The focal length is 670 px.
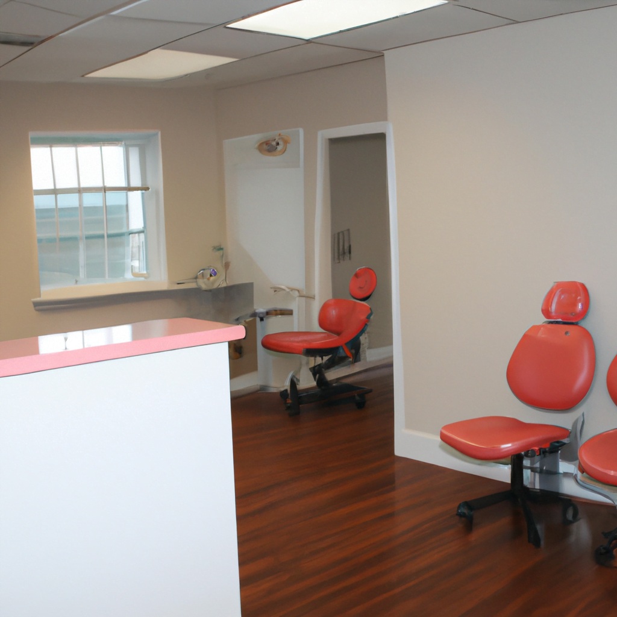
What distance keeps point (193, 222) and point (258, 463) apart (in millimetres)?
2558

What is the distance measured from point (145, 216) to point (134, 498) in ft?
14.2

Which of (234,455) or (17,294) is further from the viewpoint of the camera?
(17,294)

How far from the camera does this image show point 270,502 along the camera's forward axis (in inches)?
141

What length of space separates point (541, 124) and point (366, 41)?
1127 mm

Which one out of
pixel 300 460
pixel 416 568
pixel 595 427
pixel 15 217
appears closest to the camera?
pixel 416 568

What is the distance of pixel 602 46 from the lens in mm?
3170

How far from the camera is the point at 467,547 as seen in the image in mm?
3037

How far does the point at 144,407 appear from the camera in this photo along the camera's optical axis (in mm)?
1972

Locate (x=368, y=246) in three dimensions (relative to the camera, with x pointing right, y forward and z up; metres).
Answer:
(0.51, 5.66, 0.53)

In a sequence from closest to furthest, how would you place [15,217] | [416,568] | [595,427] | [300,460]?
[416,568], [595,427], [300,460], [15,217]

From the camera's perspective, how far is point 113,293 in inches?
218

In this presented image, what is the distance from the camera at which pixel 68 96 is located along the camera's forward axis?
521 cm

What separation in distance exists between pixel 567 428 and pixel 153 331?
2405 mm

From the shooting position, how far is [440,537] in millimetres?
3135

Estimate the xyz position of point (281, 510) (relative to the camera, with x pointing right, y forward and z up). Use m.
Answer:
(-0.14, 3.48, -1.05)

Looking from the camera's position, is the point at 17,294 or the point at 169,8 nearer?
the point at 169,8

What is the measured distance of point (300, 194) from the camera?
5.45 metres

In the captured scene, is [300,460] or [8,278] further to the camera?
[8,278]

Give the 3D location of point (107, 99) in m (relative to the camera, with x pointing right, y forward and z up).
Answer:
(-1.63, 5.39, 1.69)

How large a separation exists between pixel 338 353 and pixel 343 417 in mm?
499

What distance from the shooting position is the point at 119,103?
5445 mm

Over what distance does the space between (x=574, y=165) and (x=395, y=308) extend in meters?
1.38
